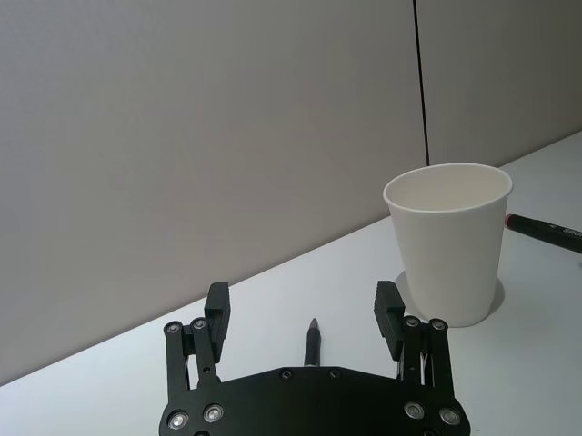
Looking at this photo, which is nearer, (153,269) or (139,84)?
(139,84)

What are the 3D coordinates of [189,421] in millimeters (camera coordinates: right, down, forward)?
(-31, 62, 108)

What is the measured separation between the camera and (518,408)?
220 millimetres

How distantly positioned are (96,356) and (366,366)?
27.5cm

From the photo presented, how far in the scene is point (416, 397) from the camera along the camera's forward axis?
113 mm

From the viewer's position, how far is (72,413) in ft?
1.00

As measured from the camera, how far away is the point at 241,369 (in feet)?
1.00

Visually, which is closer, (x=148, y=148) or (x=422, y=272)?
(x=422, y=272)

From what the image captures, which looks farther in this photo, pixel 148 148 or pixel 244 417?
pixel 148 148

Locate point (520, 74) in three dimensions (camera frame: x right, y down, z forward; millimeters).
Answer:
(328, -206, 503)

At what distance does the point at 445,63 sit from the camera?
0.45 m

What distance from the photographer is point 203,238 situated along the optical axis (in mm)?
399

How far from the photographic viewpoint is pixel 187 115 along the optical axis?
1.153ft

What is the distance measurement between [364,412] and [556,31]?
62.2 cm

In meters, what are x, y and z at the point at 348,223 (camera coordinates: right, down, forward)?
(0.077, 0.006, 0.471)

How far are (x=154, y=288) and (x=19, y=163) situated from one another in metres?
0.17

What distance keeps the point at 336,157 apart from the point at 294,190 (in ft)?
0.22

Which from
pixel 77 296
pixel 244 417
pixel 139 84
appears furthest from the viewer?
pixel 77 296

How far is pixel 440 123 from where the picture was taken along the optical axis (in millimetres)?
476

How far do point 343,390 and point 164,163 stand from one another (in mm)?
303

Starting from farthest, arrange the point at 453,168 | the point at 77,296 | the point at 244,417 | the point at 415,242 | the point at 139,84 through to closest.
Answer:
the point at 77,296 → the point at 139,84 → the point at 453,168 → the point at 415,242 → the point at 244,417

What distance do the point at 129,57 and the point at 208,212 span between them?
16.5 cm

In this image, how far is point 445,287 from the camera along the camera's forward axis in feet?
0.89
